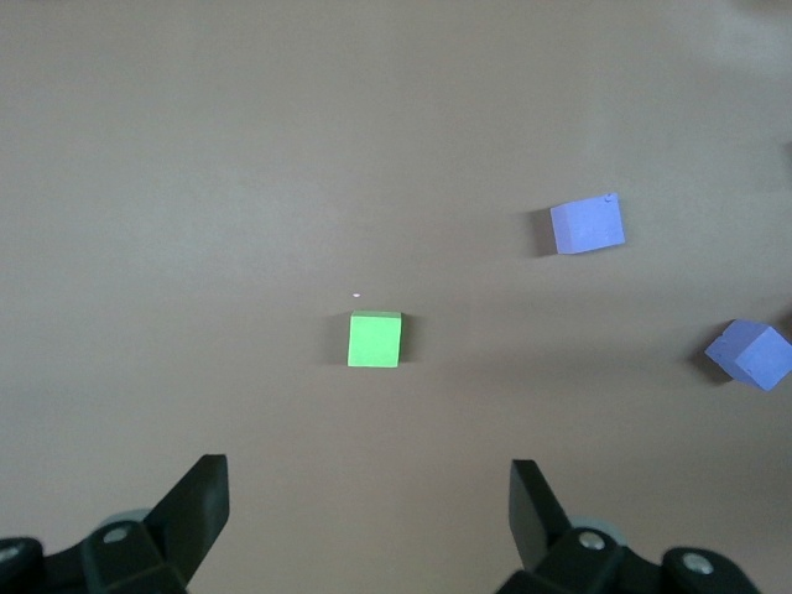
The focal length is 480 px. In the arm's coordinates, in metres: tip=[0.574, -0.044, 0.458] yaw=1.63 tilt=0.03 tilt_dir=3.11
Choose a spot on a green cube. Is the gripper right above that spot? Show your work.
Green cube: pixel (375, 331)
Going straight down, the gripper lands at: (391, 335)
Gap right in the image ≈ -0.018 m
Gap up in the image ≈ 0.005 m
Image right, in the arm's axes = (cos(yaw), sin(yaw)) = (cos(1.63), sin(1.63)) = (-0.059, 0.998)
Image up, in the arm's axes = (-sin(yaw), cos(yaw)) = (-0.998, -0.059)
Move = gap right · image right + gap up · image up = -0.018 · (-0.059, 0.998) + 0.005 · (-0.998, -0.059) = (-0.004, -0.018) m
Target = tip + move = (0.574, -0.044) + (-0.004, -0.018) = (0.570, -0.062) m
Length of the move = √((-0.004)² + (-0.018)²) = 0.018 m
Lined up (within 0.02 m)? 0.018 < 0.02, so yes
